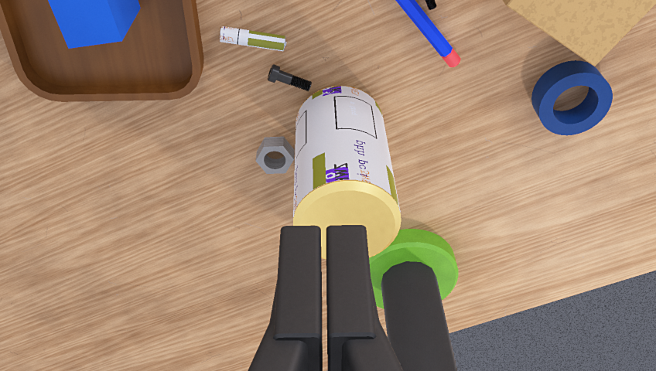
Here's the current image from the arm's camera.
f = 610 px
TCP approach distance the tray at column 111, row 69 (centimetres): 29.6
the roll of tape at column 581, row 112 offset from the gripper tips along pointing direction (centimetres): 29.2
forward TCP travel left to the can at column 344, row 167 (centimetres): 19.5
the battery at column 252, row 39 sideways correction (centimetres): 4.6 left
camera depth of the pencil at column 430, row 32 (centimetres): 41.6
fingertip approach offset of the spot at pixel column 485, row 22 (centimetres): 30.2
